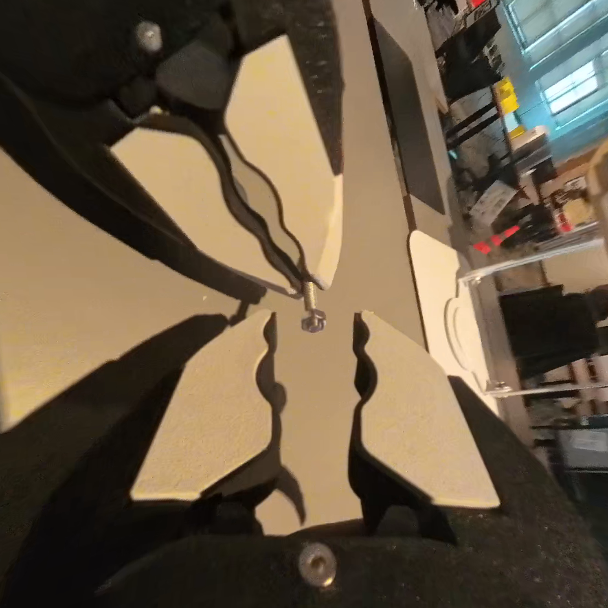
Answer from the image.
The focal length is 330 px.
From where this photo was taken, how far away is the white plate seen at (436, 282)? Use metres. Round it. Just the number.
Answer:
0.36
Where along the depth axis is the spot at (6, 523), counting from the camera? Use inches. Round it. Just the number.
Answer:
4
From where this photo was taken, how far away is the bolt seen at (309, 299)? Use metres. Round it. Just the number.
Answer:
0.14
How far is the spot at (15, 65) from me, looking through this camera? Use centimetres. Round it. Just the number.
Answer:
10
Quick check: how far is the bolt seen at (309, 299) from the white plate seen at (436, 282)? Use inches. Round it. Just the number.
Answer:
10
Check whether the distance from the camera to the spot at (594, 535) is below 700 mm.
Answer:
no
